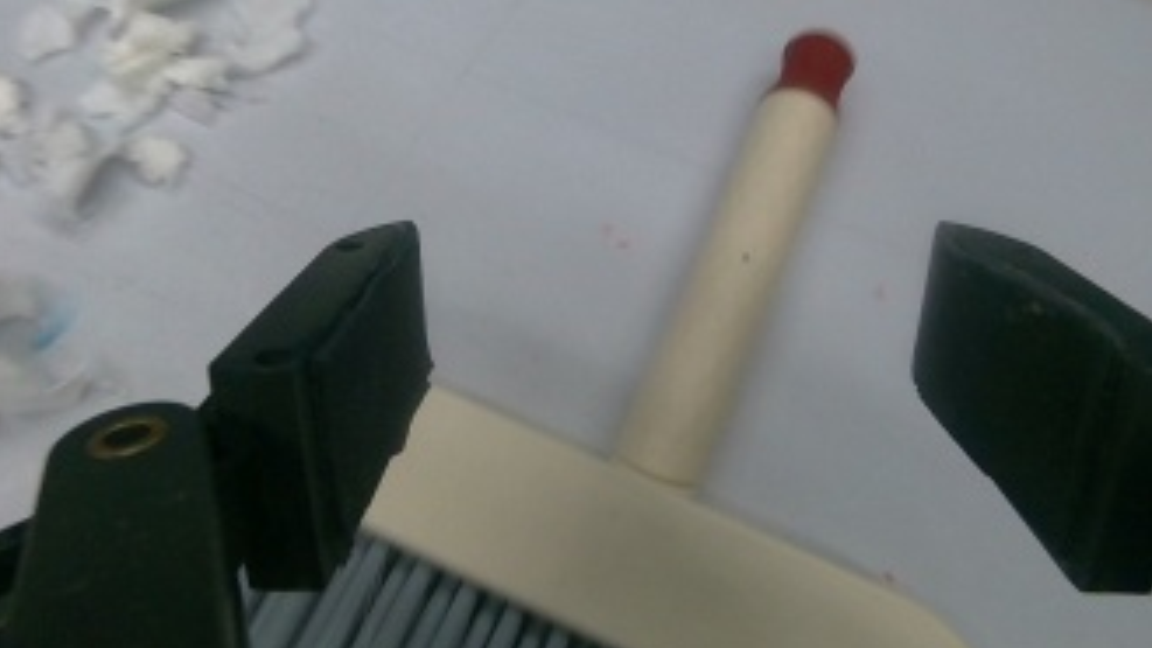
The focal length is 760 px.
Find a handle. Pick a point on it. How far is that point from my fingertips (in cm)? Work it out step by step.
Where the fingertips would meet: pixel (671, 292), depth: about 11.2 cm
Handle: pixel (688, 394), depth: about 18.5 cm
Ahead = object depth - fingertip depth = 18.5 - 11.2 = 7.3 cm
Right of the fingertips: about 1.0 cm
Down from the fingertips: about 2.9 cm
Straight-line distance = sqrt(ahead^2 + right^2 + down^2) = sqrt(7.3^2 + 1.0^2 + 2.9^2) = 7.9 cm
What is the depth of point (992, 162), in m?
0.235
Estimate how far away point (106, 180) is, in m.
0.200
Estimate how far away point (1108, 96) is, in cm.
25.5
